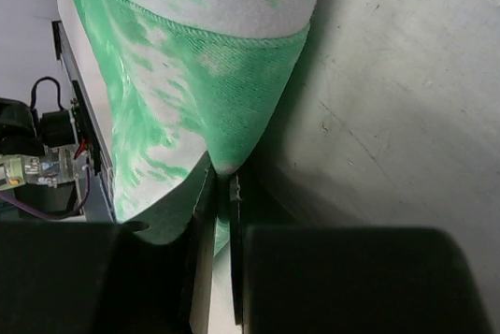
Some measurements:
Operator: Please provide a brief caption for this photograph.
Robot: Gripper pinching green and white fabric
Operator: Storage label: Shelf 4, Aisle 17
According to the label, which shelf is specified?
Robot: Shelf 4
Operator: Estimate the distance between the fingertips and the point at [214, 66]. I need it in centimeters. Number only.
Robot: 6.5
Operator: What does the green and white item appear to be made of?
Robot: It appears to be made of soft woven or knitted fabric.
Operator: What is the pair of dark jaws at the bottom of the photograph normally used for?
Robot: Gripping and holding objects
